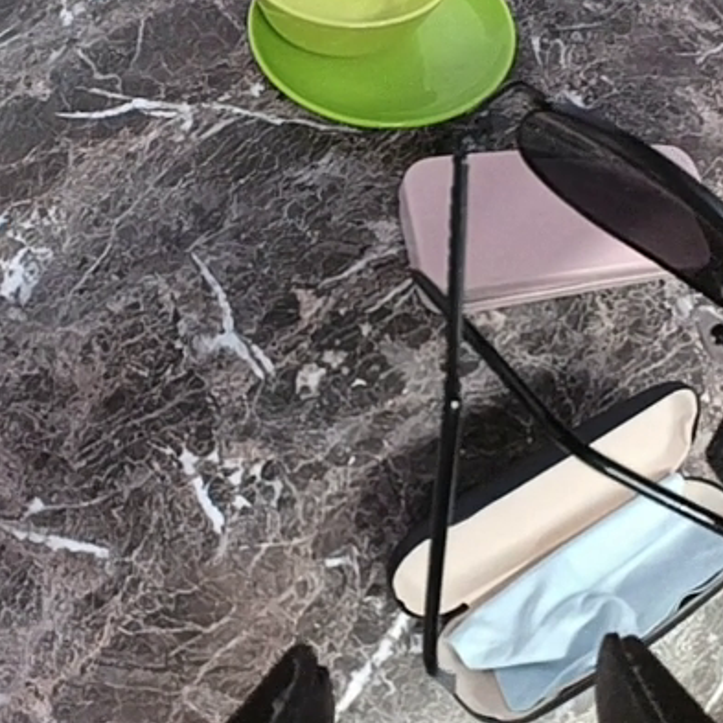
**Question:** quick check: the light blue cloth seen at <633, 567> left or right of the tool tip
Answer in a sentence.
**Answer:** To line up with the light blue cloth seen at <633, 567>, the gripper must shift right.

**Question:** Need the vertical delta between the gripper's pointing axis and the green plate seen at <453, 61> in tool coordinates. Answer in a sentence.
**Answer:** In the end effector frame, the vertical misalignment between the approach axis and the green plate seen at <453, 61> is 92 millimetres up.

**Question:** Please state the horizontal and vertical adjustment that aligns the gripper's axis with the smooth pink case seen at <534, 249>. Answer in a sentence.
**Answer:** In the plane normal to the approach direction, the tool must move to align with the smooth pink case seen at <534, 249> by 34 millimetres right and 6 millimetres up.

**Question:** lateral offset of the green plate seen at <453, 61> from the gripper fingers? Answer in a sentence.
**Answer:** Centering the tool tip on the green plate seen at <453, 61> calls for a sideways translation of 3 millimetres left.

